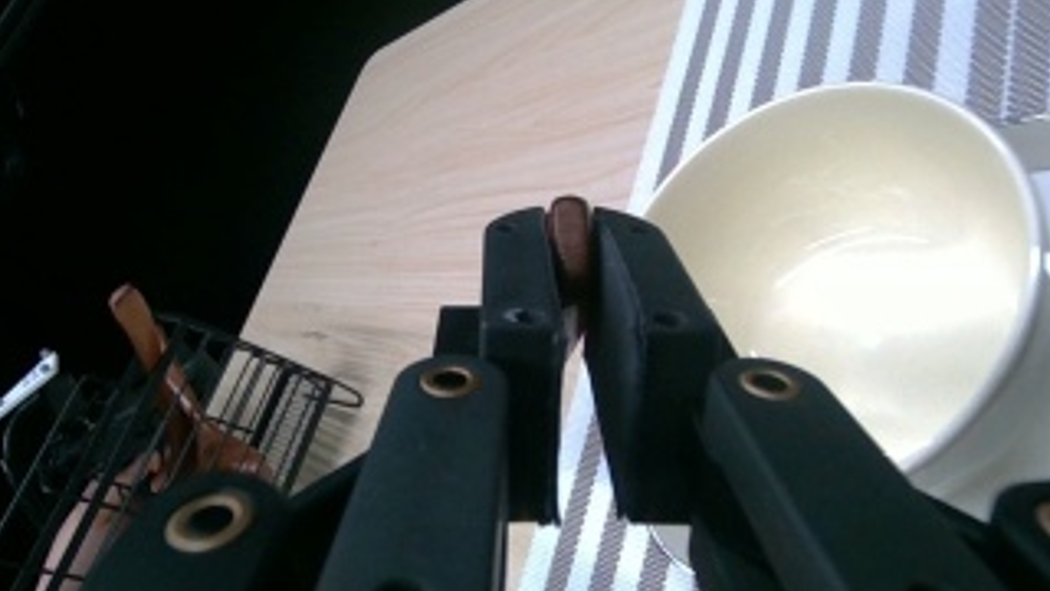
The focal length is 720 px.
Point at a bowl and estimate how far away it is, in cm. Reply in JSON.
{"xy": [844, 215], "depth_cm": 23.1}
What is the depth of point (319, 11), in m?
1.359
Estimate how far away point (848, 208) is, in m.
0.229
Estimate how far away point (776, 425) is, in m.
0.063
